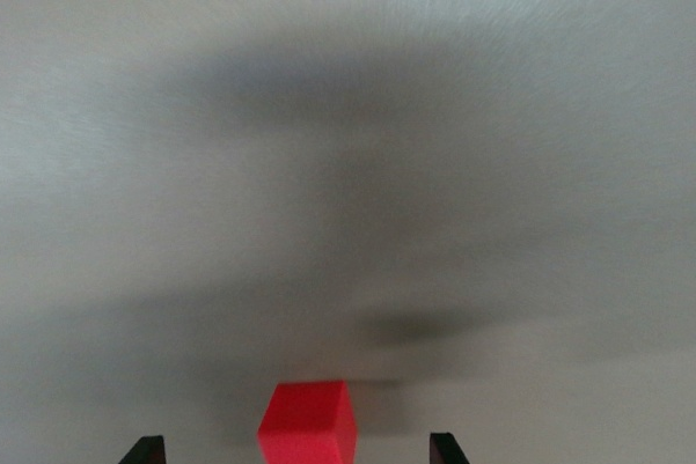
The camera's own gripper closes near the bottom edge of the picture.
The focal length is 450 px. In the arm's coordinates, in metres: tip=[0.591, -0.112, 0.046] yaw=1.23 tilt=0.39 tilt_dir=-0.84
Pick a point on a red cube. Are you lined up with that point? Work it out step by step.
Red cube: at (308, 425)
Where the gripper would land: (326, 355)
Error right in the picture ≈ -0.003 m
Error up in the picture ≈ -0.018 m
Picture right, in the arm's axes = (cos(yaw), sin(yaw)) = (cos(1.23), sin(1.23)) = (0.334, 0.942)
Picture up, in the arm's axes = (-sin(yaw), cos(yaw)) = (-0.942, 0.334)
Move = error right × picture right + error up × picture up = -0.003 × (0.334, 0.942) + (-0.018) × (-0.942, 0.334) = (0.016, -0.009) m
New position = tip + move = (0.591, -0.112) + (0.016, -0.009) = (0.607, -0.121) m
Distance to move = √(0.016² + (-0.009)²) = 0.018 m
Lined up (within 0.02 m)? 0.018 < 0.02, so yes
